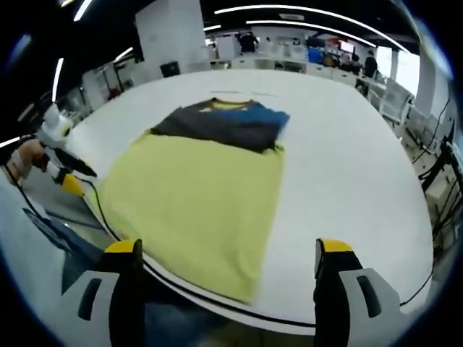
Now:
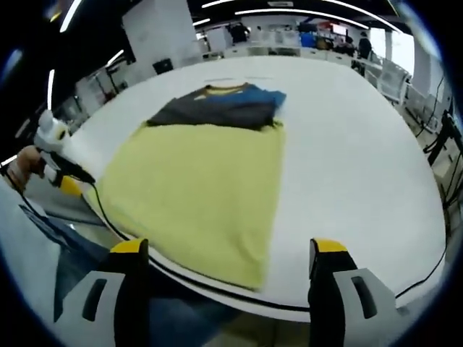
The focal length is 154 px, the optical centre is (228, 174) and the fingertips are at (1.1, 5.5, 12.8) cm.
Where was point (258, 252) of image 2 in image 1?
[252, 269]
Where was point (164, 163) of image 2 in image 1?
[167, 176]
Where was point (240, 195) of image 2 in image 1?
[238, 216]
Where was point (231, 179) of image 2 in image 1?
[230, 200]
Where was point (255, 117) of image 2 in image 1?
[258, 139]
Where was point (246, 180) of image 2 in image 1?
[245, 202]
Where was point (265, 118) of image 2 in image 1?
[268, 142]
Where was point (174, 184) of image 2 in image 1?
[176, 199]
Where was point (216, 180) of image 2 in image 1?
[217, 199]
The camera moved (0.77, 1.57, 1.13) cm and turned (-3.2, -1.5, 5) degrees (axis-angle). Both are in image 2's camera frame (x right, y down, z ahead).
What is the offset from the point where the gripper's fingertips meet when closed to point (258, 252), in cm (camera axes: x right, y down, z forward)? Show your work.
Match in image 1: (252, 269)
Lens distortion: too large to triangulate
Estimated depth ≈ 12.7 cm
Right of the camera ≈ 2.8 cm
Down from the camera ≈ 7.2 cm
From the fingertips = (right, down, depth) − fingertips = (2.8, 7.2, 12.7) − (1.1, 5.5, 12.8) = (1.7, 1.7, -0.1) cm
Between the fingers? maybe
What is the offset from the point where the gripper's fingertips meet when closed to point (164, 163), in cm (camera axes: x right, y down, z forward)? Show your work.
Match in image 1: (167, 176)
Lens distortion: small
With the camera's turn undone = (167, 176) rotated by (3.2, 1.5, -5) degrees = (172, 173)
Parallax in y = 173 − 163 = 10 px
Pixels from centre = 173 − 174 = -1 px
Depth = (focal length × move down − pixels from centre × move ahead) / parallax = (154 × 1.57 − (-1) × 1.13) / 10 = (241.78 − (-1.13)) / 10 = 242.91 / 10 = 24.3 cm
Right of the camera ≈ -10.7 cm
Down from the camera ≈ -1.8 cm
From the fingertips = (right, down, depth) − fingertips = (-10.7, -1.8, 24.3) − (1.1, 5.5, 12.8) = (-11.8, -7.3, 11.5) cm
Between the fingers? no
